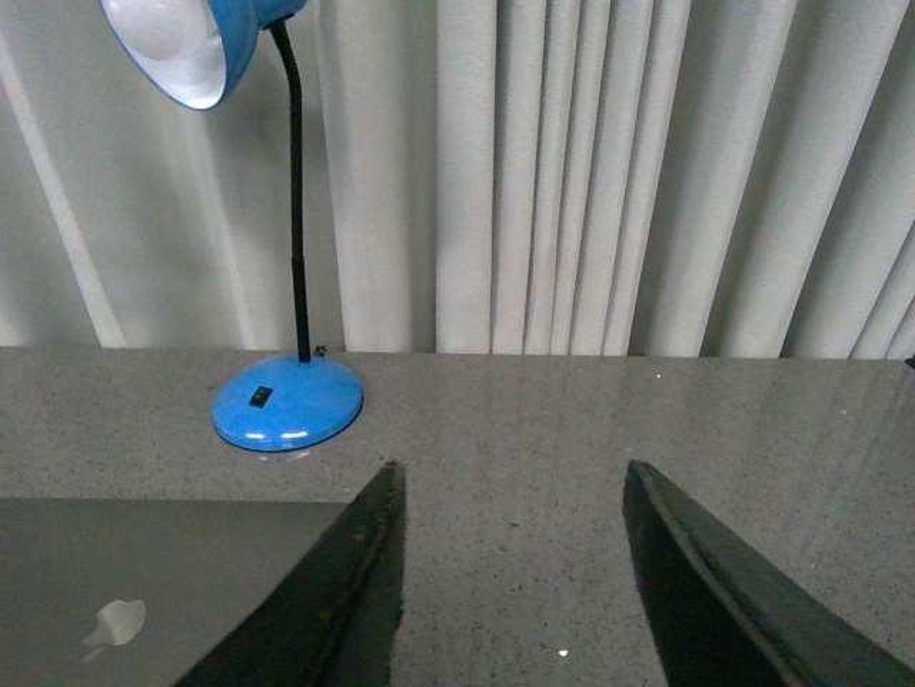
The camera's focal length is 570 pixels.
Q: vertical offset of the laptop seen at (x=122, y=593) from the tool axis in the end effector's frame?
A: Down 24.2 centimeters
Q: By how much should the gripper move forward to bring its tips level with the laptop seen at (x=122, y=593)?
A: 15.5 centimeters
Q: I need to line up with the laptop seen at (x=122, y=593). How far sideways?
A: Left 22.1 centimeters
